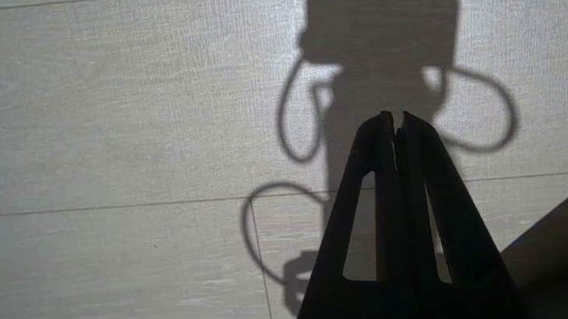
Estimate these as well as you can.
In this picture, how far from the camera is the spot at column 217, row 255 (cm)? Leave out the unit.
53.8
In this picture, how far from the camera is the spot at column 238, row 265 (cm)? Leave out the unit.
53.9
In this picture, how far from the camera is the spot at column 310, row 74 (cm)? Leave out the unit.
45.9
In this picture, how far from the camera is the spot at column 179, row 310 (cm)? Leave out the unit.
57.0
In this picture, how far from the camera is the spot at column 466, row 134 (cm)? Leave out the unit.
45.6
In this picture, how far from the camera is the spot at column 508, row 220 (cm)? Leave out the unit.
47.9
